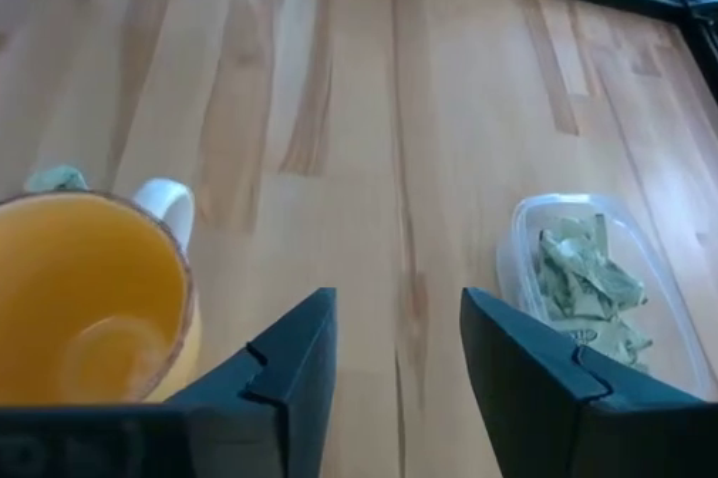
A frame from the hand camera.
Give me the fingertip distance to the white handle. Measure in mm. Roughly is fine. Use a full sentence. The Euclidean distance from the gripper fingertips to the white handle is 133 millimeters.
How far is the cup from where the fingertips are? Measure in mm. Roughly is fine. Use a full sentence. The distance from the fingertips to the cup is 177 millimeters.
